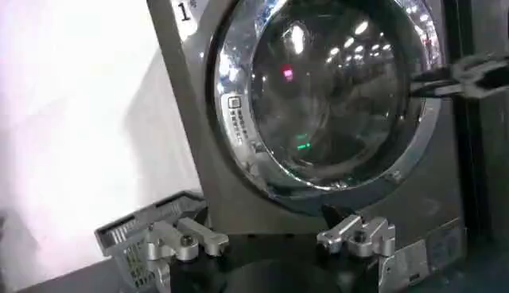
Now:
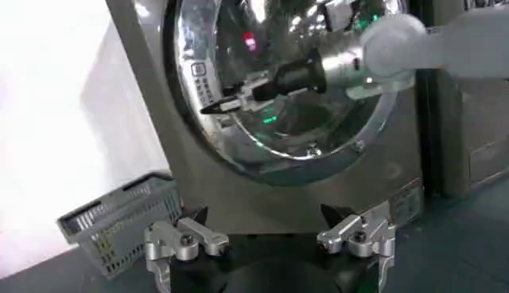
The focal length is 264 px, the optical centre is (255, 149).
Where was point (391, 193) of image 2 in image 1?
[428, 232]
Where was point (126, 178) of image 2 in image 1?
[159, 196]
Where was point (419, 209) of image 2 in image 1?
[461, 252]
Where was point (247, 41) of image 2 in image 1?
[285, 73]
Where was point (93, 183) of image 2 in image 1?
[129, 198]
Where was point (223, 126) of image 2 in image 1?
[256, 151]
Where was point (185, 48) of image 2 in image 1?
[224, 83]
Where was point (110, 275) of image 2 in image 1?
[138, 290]
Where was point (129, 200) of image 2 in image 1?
[160, 217]
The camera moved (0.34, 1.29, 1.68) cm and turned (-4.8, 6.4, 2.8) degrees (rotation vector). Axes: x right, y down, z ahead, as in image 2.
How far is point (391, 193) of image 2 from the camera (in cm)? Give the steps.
In image 1: (428, 232)
Lens distortion: small
Without the rotation = (428, 232) rotated by (4.8, -6.4, -2.8) degrees = (389, 197)
Disparity in y = 197 - 193 = 4 px, too small to triangulate
Depth by eye ~ 77.5 cm
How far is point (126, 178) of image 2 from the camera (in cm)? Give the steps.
In image 1: (159, 196)
Lens distortion: small
Without the rotation = (159, 196) rotated by (4.8, -6.4, -2.8) degrees = (128, 181)
Disparity in y = 181 - 178 = 3 px, too small to triangulate
Depth by eye ~ 135.3 cm
